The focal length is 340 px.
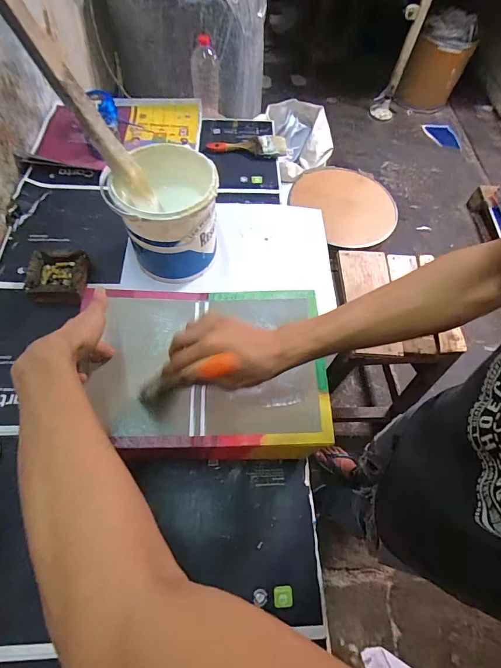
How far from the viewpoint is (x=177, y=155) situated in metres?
0.643

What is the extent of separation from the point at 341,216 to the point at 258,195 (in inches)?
18.43

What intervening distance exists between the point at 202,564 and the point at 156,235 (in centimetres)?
52.4

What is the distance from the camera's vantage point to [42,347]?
0.320 m

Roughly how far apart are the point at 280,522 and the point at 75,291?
55.3 centimetres

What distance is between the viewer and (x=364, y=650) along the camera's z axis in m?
1.122

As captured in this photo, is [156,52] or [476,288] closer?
[476,288]

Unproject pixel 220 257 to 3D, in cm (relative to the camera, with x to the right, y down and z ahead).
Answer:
(-7.2, -18.1, 81.5)

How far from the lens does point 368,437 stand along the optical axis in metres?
1.442

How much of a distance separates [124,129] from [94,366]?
2.433 feet

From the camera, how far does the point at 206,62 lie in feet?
3.469

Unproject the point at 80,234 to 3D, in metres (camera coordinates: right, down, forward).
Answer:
(-0.383, -0.224, 0.770)

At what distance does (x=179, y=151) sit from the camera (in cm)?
63.5

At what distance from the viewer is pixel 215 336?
1.213 feet

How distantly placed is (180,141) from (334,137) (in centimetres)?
168.9

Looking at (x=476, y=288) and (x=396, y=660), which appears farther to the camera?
(x=396, y=660)

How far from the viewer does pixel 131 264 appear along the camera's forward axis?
71.4cm

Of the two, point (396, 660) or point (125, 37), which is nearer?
point (396, 660)

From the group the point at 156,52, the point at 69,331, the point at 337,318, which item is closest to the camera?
the point at 69,331

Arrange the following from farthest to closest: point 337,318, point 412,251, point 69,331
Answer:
point 412,251, point 337,318, point 69,331

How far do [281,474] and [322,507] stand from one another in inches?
28.76

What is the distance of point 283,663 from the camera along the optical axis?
0.126 metres

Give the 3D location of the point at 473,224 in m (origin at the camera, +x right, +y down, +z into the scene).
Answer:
(1.381, -0.677, 2.117)
